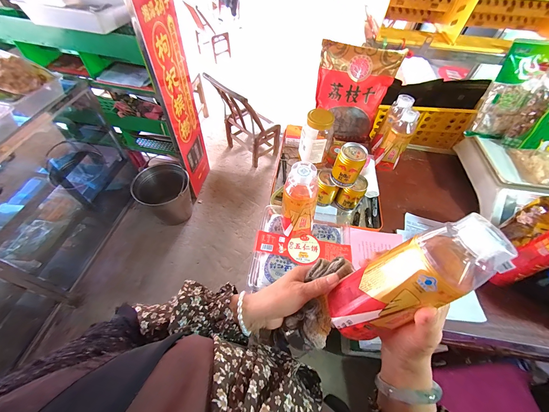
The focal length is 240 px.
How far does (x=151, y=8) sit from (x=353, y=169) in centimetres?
95.9

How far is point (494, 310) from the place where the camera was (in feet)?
1.646

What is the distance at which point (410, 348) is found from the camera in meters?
0.250

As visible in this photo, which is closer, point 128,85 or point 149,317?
point 149,317

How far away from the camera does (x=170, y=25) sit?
3.275 ft

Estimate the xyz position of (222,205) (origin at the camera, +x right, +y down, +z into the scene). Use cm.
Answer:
(-33.3, -0.1, 153.5)

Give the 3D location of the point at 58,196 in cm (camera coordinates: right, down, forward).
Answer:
(-99.3, -4.4, 109.5)

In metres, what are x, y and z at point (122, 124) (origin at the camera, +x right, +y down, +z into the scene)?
(-0.797, -0.427, 1.251)

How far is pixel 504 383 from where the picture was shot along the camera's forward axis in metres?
0.696

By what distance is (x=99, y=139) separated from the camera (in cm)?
128.4

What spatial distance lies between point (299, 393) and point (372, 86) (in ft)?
2.242

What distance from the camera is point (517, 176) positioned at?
0.569 meters

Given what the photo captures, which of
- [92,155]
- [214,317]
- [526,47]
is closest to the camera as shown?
[214,317]

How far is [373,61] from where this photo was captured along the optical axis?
598 millimetres

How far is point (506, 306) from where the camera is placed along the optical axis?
50.1cm

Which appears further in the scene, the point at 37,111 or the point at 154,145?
the point at 154,145

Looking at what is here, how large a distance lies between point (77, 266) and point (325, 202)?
121.5cm

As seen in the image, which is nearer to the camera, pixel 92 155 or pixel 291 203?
pixel 291 203

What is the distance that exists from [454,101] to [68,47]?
159.5 centimetres

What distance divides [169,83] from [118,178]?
657 millimetres

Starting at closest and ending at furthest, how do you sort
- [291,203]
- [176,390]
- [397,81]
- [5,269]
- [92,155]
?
[176,390]
[291,203]
[397,81]
[5,269]
[92,155]

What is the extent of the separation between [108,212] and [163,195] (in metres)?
0.307

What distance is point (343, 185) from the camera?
561 mm
